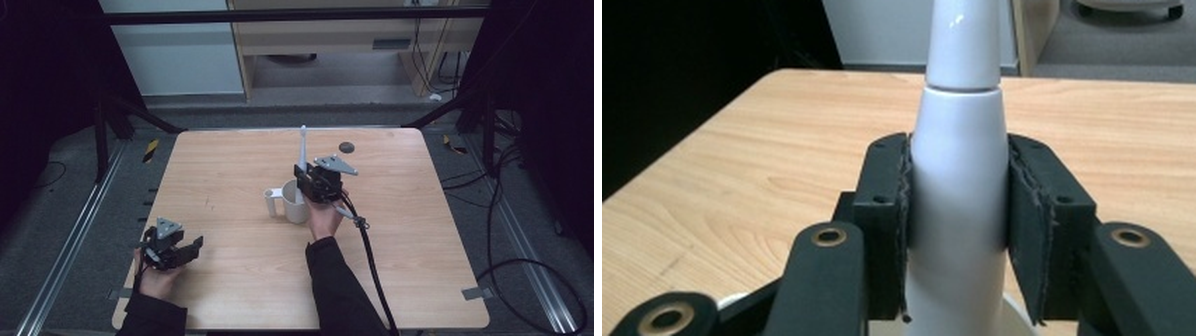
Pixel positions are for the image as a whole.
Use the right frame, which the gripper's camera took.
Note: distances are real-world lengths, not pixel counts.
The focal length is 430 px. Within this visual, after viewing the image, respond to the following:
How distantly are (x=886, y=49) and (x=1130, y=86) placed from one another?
1.279 metres

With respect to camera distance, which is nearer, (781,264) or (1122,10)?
(781,264)

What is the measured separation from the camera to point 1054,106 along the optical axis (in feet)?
1.161

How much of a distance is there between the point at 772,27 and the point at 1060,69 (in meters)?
0.968

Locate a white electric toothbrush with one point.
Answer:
(960,150)

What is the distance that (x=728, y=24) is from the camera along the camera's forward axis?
1329 millimetres

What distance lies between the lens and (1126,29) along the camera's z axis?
1519 millimetres

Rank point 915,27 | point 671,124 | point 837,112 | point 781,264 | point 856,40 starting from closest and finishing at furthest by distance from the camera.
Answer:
point 781,264, point 837,112, point 671,124, point 915,27, point 856,40

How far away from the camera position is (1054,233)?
0.238ft

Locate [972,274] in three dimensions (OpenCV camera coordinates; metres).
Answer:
(0.016, 0.023, 0.094)

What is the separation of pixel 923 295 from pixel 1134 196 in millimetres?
218

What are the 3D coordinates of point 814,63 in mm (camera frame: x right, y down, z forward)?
(-284, -353, 1427)

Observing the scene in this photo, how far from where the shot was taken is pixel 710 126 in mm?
480

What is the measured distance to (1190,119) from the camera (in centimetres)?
29.8

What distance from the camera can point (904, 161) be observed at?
0.302 feet

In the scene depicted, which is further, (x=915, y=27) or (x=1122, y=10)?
(x=1122, y=10)

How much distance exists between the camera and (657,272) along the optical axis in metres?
0.323
